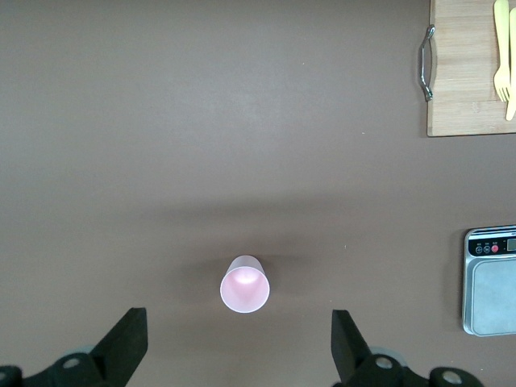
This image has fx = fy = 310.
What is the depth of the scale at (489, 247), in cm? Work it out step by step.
Real size ~ 19.8 cm
Edges: (489, 227), (489, 335)
Apparent size = 335 - 227 = 108 px
Distance from the camera = focal length * real size / apparent size = 310 * 19.8 / 108 = 56.8 cm
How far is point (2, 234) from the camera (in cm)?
53.1
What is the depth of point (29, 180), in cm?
51.9
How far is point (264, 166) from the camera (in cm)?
53.2
